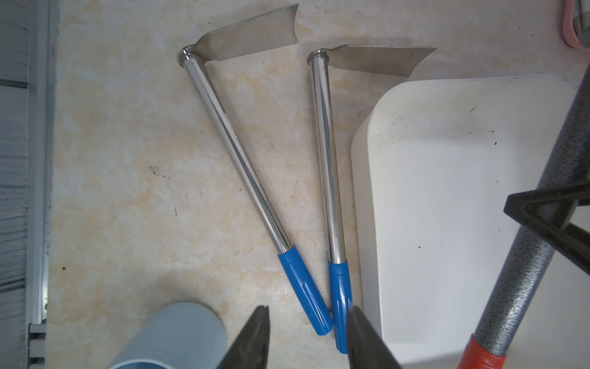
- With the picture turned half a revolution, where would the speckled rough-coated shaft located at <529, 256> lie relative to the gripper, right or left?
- Left
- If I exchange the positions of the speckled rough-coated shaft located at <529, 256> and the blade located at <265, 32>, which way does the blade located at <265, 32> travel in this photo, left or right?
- Right
